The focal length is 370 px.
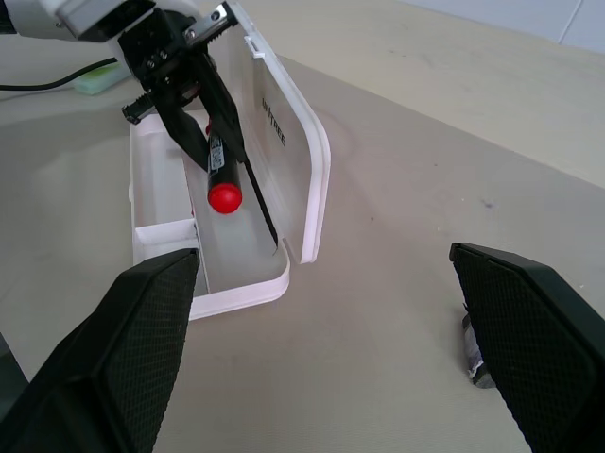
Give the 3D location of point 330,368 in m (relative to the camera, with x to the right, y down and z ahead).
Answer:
(0.017, 0.073, 0.190)

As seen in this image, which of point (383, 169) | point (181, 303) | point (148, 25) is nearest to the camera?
point (181, 303)

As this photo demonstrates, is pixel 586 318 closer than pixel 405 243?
Yes

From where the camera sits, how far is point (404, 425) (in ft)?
0.566

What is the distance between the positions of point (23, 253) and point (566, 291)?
0.897 feet

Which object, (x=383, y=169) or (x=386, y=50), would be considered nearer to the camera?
(x=383, y=169)

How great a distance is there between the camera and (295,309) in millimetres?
213

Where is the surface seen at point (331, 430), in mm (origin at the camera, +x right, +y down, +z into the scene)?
(15, 94, 169)

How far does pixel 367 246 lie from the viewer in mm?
252

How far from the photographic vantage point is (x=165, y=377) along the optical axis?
0.077 metres

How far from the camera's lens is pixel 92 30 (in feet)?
0.705

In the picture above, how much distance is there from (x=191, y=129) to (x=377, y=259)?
0.510 ft

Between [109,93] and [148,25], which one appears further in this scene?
[109,93]

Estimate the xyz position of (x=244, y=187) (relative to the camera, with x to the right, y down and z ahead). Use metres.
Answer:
(-0.040, -0.030, 0.283)

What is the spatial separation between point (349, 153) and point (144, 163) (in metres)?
0.173

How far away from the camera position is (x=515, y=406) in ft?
0.239

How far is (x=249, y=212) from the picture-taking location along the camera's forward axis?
265mm

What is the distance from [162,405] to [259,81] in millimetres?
192

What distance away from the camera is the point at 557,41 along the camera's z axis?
62.0 cm

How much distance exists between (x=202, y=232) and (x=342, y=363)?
0.403 ft

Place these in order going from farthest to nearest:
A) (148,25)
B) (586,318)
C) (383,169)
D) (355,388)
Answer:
(383,169) → (148,25) → (355,388) → (586,318)

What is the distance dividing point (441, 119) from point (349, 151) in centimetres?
12.9

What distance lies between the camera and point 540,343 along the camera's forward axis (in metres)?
0.067
